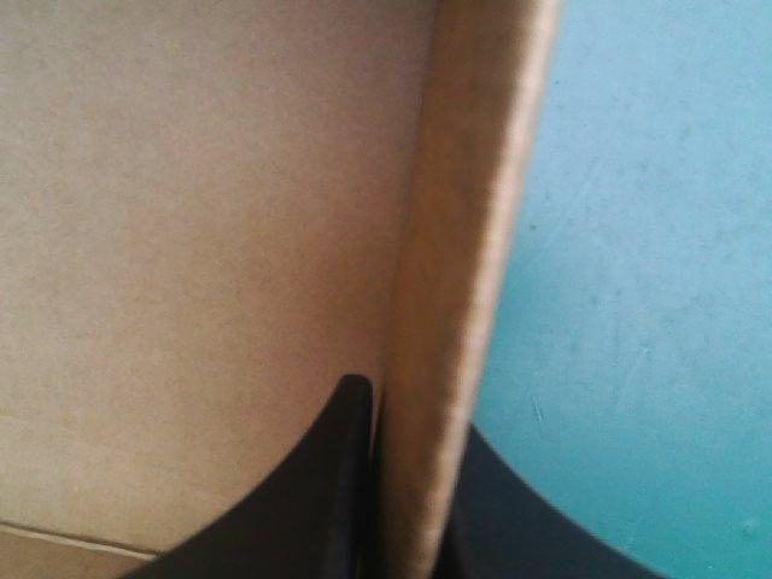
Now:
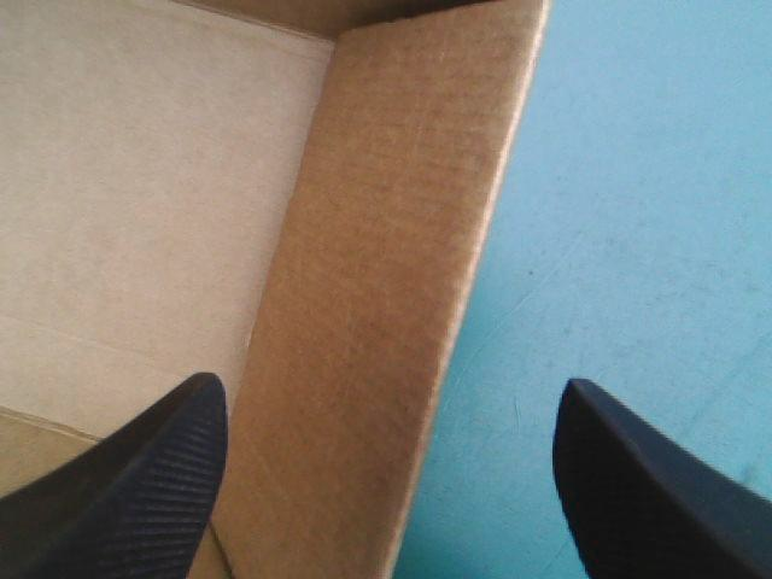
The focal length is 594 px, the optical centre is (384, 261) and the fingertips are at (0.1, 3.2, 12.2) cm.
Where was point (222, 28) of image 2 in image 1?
out of view
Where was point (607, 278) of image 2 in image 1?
[641, 218]
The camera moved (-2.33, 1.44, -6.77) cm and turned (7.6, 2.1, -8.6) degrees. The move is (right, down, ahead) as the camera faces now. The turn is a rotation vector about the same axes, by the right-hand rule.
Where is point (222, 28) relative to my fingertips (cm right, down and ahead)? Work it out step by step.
In image 1: out of view, so can't triangulate
Depth ≈ 24.1 cm
Right of the camera = (x - centre x) * depth / focal length = (222 - 384) * 24.1 / 594 = -6.6 cm
Down from the camera = (y - centre y) * depth / focal length = (28 - 261) * 24.1 / 594 = -9.5 cm
Offset = (right, down, depth) - fingertips = (-6.6, -9.5, 24.1) - (0.1, 3.2, 12.2) = (-6.7, -12.7, 11.9) cm
Between the fingers? no
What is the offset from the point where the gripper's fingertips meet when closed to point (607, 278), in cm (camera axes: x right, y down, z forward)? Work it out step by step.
In image 1: (641, 218)
Lens distortion: small
With the camera's turn undone = (641, 218) rotated by (-7.6, -2.1, 8.6) degrees = (614, 334)
Disparity in y = 334 - 278 = 56 px
Pixels from centre = 334 - 261 = 73 px
Depth = (focal length * move down - pixels from centre * move ahead) / disparity = (594 * 1.44 - 73 * (-6.77)) / 56 = (855.36 - (-494.21)) / 56 = 1349.57 / 56 = 24.1 cm
Right of the camera = (x - centre x) * depth / focal length = (607 - 384) * 24.1 / 594 = 9.0 cm
Down from the camera = (y - centre y) * depth / focal length = (278 - 261) * 24.1 / 594 = 0.7 cm
Offset = (right, down, depth) - fingertips = (9.0, 0.7, 24.1) - (0.1, 3.2, 12.2) = (8.9, -2.5, 11.9) cm
Between the fingers? no
